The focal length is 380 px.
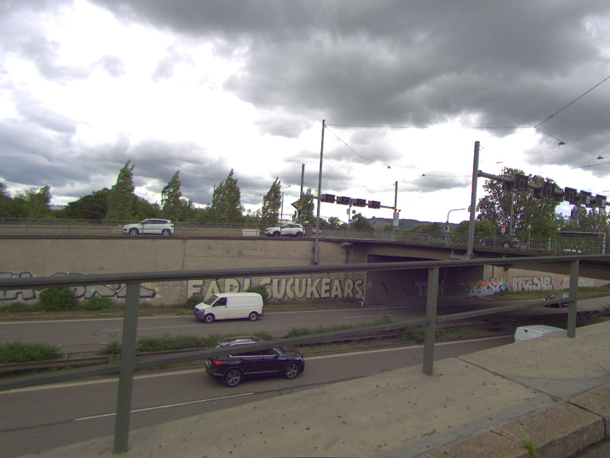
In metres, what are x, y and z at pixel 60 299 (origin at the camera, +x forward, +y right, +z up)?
(27.94, -17.80, -4.92)

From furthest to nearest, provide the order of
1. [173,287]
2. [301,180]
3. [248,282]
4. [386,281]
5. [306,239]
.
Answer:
[301,180], [386,281], [306,239], [248,282], [173,287]

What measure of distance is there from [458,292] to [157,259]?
1515 inches

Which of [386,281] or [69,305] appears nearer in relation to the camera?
[69,305]

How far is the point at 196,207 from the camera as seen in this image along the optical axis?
52988mm

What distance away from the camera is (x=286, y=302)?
1410 inches

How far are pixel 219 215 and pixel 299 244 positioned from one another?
39.2 feet

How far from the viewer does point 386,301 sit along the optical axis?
4068 cm

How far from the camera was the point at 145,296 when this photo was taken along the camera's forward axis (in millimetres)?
31350

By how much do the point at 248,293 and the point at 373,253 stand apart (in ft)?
59.0

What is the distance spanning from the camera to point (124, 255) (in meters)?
30.6

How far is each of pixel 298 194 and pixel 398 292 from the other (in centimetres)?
1834

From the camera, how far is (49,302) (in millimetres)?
27500

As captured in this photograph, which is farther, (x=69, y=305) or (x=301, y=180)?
(x=301, y=180)

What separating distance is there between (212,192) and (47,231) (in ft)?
63.1

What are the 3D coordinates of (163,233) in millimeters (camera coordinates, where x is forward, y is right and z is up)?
(31872, -11791, -393)

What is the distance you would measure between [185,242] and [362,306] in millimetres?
17652

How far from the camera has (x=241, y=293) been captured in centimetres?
2897

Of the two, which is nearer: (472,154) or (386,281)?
(472,154)

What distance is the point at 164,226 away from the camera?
1262 inches

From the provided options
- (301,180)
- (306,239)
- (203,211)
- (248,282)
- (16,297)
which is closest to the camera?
(16,297)

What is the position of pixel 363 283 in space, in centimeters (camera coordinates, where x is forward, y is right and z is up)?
(4184, 658, -582)

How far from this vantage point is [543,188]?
1286 inches
